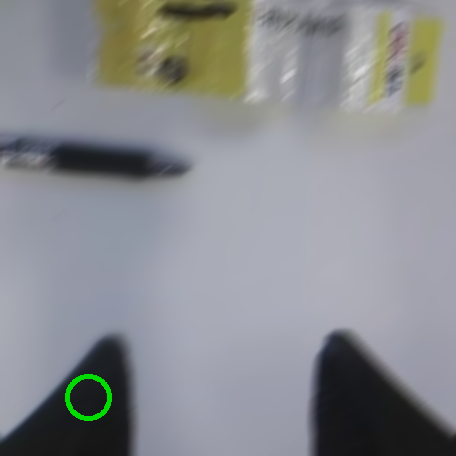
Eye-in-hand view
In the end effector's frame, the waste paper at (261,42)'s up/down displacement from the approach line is 34 mm up.
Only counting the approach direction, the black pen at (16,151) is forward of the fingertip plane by 150 mm.
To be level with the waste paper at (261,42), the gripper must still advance 148 mm.
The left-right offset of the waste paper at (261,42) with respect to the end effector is 19 mm to the right.
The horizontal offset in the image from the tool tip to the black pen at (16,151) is 79 mm to the left.
